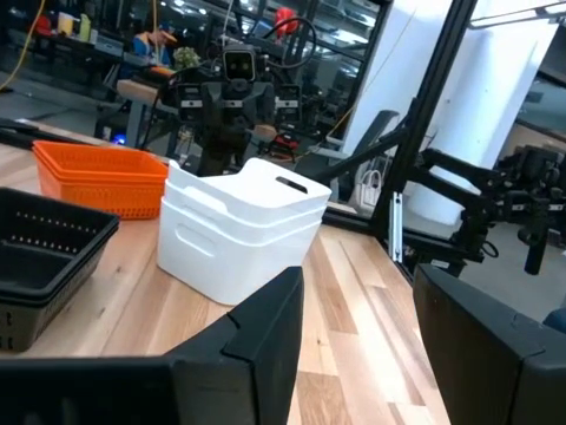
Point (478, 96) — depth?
3.36 meters.
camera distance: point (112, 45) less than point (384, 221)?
No.
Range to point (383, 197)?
0.83 meters.
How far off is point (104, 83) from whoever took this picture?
4.36 meters.
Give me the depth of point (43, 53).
4.34 meters.
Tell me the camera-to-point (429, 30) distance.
3.06 meters.
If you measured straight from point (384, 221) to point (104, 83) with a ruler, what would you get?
4.37 meters.
